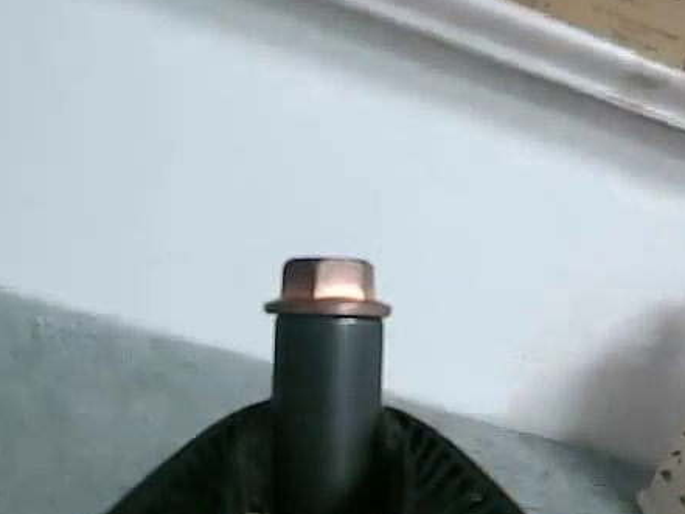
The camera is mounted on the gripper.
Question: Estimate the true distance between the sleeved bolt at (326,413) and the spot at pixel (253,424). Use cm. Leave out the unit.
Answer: 1.3

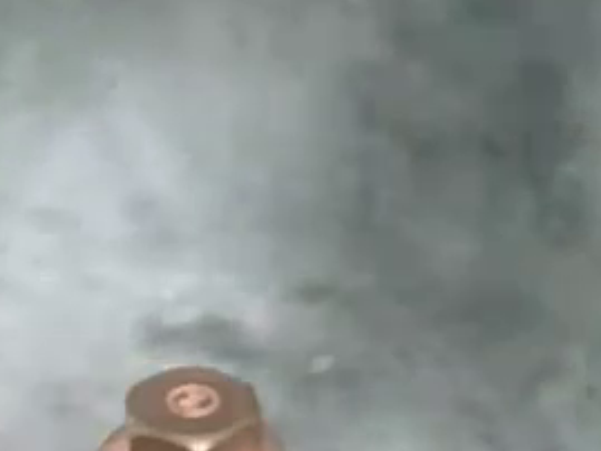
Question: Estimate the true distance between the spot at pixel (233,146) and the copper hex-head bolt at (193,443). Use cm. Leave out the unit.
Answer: 5.9

